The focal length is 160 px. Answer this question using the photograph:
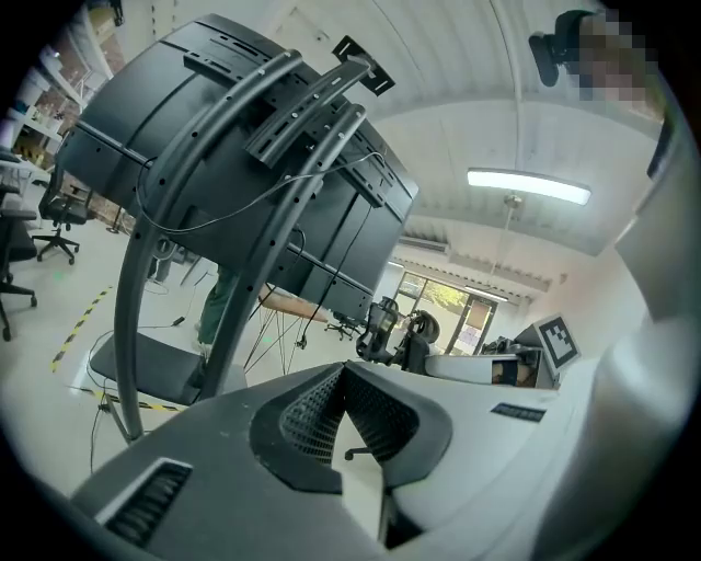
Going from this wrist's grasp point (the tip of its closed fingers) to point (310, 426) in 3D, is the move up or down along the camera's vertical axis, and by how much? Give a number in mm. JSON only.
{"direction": "down", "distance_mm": 31}

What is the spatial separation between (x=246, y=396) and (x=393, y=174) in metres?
0.783

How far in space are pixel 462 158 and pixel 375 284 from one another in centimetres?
211.2

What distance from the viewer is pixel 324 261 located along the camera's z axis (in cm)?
49.8

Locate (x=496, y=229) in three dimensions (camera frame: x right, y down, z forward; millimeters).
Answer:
(2311, -750, 1995)

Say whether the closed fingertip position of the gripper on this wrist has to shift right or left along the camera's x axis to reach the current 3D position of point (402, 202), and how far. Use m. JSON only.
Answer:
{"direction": "right", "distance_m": 0.236}

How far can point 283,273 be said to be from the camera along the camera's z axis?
422 millimetres

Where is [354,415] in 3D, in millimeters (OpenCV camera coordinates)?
(5, 94, 93)

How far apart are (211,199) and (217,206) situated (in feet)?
0.062

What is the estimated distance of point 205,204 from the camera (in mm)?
265

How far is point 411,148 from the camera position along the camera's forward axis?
1.753 meters

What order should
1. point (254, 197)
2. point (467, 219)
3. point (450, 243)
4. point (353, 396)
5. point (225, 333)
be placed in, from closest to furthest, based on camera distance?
1. point (353, 396)
2. point (225, 333)
3. point (254, 197)
4. point (467, 219)
5. point (450, 243)

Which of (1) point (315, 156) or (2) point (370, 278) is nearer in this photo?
(1) point (315, 156)

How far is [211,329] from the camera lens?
110.8cm

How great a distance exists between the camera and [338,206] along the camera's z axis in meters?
0.491

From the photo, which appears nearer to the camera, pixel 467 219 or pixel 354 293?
pixel 354 293

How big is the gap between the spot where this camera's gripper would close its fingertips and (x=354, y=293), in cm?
45.7

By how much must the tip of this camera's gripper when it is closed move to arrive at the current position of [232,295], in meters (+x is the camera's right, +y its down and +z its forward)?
(-0.219, -0.021, 0.159)

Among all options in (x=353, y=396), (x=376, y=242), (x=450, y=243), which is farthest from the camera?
(x=450, y=243)

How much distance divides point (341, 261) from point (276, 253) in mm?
268

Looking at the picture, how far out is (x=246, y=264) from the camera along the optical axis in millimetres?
271

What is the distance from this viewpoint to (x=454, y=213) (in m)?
2.485

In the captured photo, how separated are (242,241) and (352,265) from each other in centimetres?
34.8

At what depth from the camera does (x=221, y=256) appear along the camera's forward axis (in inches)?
12.12

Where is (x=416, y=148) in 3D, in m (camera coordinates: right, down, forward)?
(0.889, -1.663, 1.712)

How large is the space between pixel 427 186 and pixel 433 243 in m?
1.654

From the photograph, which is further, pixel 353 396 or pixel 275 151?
pixel 275 151
